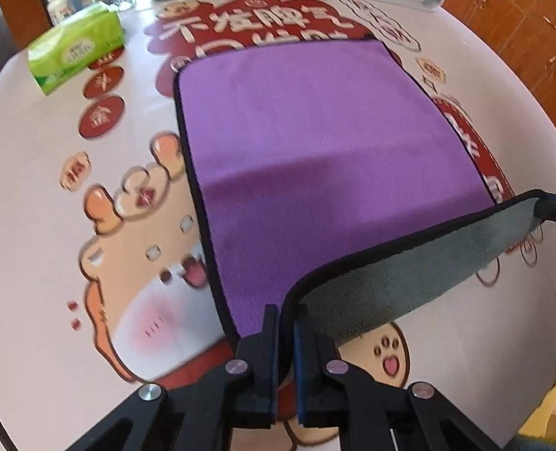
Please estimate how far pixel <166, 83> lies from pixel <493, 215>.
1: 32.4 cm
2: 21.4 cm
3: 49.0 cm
1: 32.4 cm
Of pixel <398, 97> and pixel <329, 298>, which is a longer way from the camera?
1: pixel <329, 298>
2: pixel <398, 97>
2: pixel <398, 97>
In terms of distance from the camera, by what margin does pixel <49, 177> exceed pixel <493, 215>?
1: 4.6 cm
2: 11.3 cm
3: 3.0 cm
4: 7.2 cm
1: 4.6 cm
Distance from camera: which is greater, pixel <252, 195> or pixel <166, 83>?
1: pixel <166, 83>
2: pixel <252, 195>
1: pixel <166, 83>
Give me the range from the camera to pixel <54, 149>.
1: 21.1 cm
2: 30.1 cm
1: 21.1 cm
